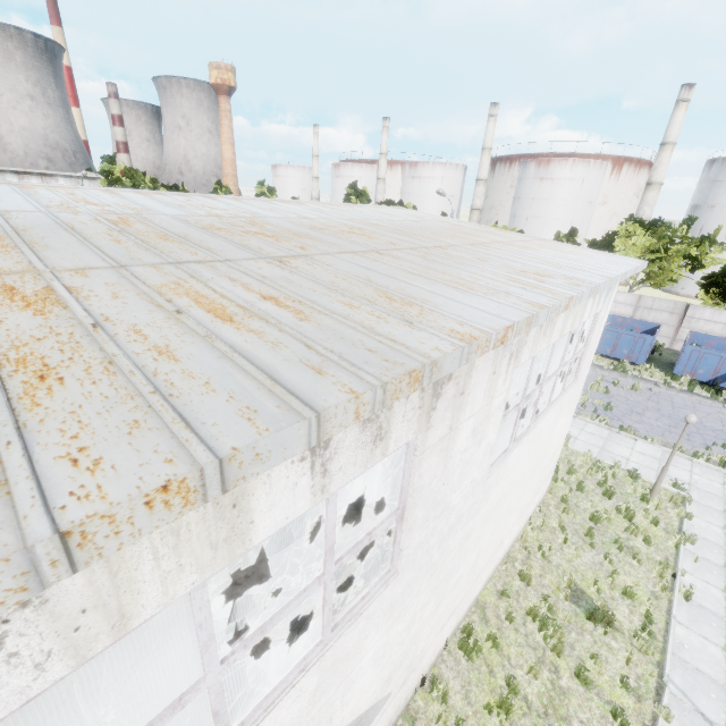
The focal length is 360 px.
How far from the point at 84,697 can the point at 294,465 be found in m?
8.79

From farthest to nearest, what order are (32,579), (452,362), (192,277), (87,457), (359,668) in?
1. (359,668)
2. (192,277)
3. (452,362)
4. (87,457)
5. (32,579)

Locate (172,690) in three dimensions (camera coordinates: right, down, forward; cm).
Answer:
(-373, 642, 712)

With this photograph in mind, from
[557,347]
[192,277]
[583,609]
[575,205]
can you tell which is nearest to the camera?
[192,277]

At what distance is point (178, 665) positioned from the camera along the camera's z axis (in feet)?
24.6

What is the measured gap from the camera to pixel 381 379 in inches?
84.2

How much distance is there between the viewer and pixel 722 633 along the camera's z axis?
8.90 meters

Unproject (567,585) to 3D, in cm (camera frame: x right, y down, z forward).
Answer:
(548, 597, 972)

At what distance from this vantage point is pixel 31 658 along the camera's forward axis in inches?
60.2

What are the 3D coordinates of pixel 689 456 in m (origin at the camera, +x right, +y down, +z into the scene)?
(13.83, 3.97, 15.39)

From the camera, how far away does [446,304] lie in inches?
144

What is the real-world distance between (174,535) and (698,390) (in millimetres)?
29249

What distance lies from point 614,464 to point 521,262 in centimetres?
1132

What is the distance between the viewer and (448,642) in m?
8.31

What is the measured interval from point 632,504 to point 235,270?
1470cm

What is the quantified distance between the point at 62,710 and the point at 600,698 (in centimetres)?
1055

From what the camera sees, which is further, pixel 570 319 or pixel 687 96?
pixel 687 96

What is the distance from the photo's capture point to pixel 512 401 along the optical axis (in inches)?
500

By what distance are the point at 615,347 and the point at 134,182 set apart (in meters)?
44.7

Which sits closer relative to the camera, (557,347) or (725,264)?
(557,347)

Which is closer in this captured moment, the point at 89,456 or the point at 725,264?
the point at 89,456

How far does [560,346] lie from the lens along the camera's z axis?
1116 cm

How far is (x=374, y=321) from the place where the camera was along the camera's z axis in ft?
9.70
